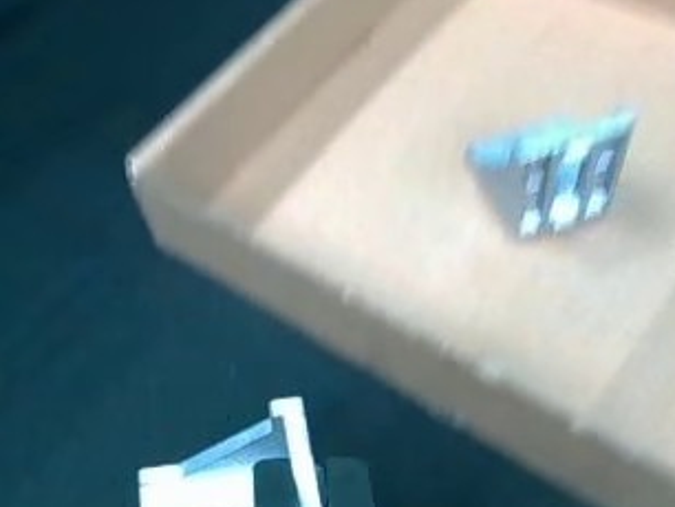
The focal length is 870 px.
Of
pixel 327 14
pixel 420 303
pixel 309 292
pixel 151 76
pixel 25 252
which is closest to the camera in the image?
pixel 309 292

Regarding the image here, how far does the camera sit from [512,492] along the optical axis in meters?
0.248

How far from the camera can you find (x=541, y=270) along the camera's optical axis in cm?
28.6

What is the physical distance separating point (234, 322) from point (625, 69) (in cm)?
17.9

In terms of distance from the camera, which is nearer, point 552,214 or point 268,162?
point 552,214

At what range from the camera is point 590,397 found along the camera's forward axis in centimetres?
25.9

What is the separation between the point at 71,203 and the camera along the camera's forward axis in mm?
316

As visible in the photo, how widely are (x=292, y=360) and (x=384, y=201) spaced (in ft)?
0.223

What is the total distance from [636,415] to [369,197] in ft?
0.361

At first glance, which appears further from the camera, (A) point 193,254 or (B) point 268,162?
(B) point 268,162

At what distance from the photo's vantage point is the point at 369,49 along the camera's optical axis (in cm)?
35.2

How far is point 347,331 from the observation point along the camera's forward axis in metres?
0.260

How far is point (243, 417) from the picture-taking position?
0.263 m

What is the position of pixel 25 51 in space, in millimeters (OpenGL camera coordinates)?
(-139, 90, -369)

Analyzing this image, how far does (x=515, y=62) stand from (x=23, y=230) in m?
0.199

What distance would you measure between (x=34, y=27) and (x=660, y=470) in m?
0.311

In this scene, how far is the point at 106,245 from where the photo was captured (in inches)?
11.98

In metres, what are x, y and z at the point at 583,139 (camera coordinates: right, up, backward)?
(0.072, 0.034, -0.263)

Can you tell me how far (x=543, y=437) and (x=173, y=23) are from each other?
0.791ft

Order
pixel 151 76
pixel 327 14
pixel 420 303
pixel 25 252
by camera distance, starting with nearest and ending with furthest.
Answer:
pixel 420 303
pixel 25 252
pixel 327 14
pixel 151 76

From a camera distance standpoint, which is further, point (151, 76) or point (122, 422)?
point (151, 76)

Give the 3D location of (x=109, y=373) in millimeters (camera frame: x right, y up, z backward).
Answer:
(-73, -38, -274)

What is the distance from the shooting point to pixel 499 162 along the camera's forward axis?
287mm
